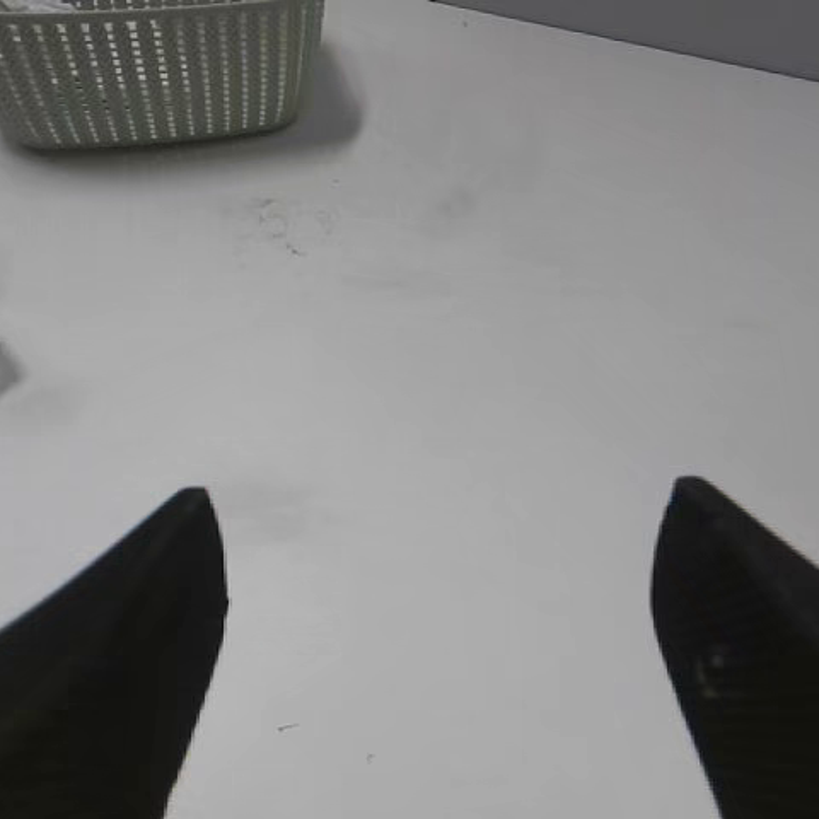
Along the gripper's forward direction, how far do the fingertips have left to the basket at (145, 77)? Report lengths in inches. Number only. 14.9
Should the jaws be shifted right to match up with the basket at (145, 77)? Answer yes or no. no
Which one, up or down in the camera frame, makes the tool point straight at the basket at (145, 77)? up
